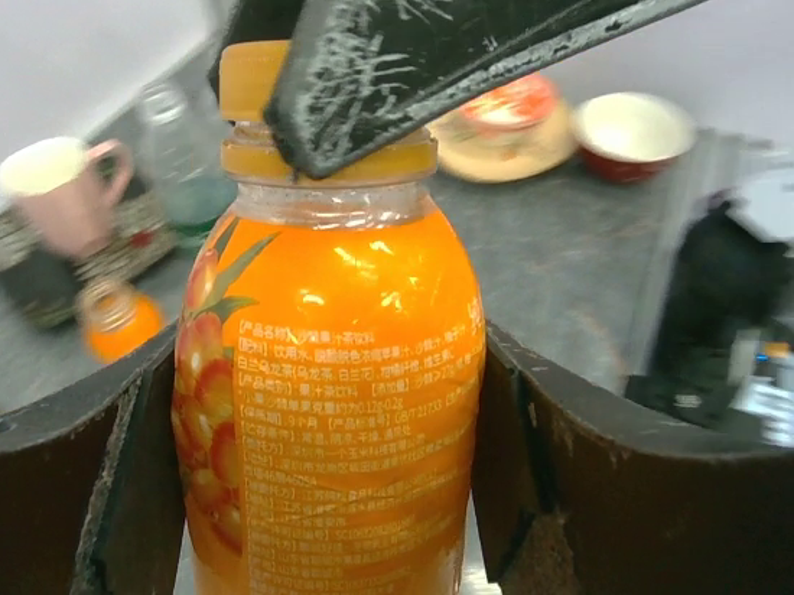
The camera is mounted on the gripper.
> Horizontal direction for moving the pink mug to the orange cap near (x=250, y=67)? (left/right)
right
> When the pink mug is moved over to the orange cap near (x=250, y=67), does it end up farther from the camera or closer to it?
closer
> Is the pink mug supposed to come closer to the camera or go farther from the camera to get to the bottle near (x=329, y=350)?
closer
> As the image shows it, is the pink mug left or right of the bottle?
left
